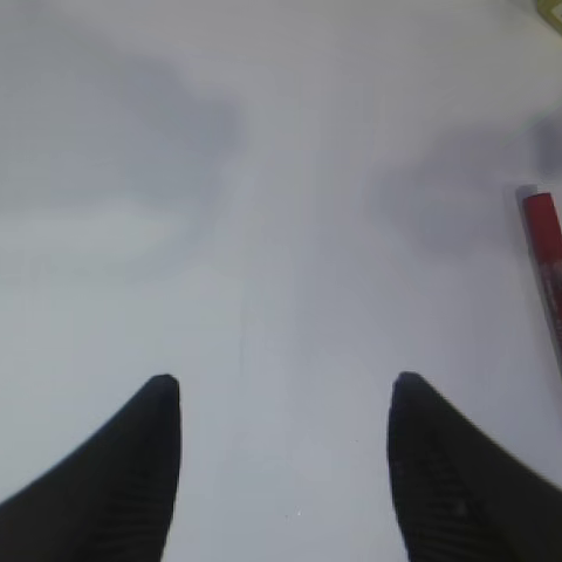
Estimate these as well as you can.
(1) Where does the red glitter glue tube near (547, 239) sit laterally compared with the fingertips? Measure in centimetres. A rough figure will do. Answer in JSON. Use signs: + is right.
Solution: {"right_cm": 13}
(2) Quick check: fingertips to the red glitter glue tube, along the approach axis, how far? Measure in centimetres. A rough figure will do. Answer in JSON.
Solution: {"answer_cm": 16}
